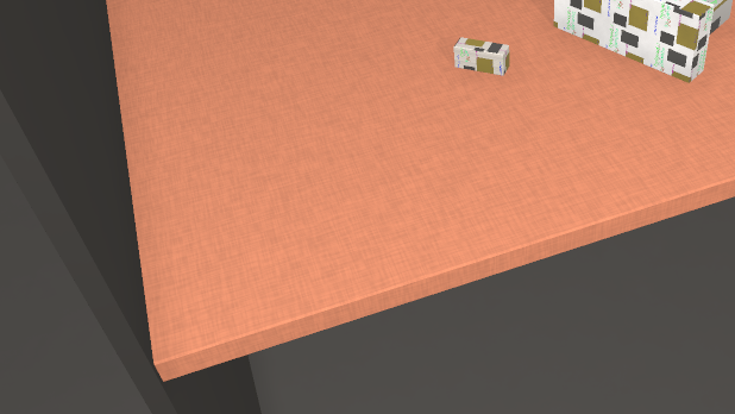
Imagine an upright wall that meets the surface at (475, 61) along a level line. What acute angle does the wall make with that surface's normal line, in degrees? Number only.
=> 90
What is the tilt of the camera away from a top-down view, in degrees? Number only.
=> 46
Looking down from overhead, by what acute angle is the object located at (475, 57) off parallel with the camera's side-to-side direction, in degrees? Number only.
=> 26
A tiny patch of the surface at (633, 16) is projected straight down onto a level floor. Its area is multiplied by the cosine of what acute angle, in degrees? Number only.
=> 90
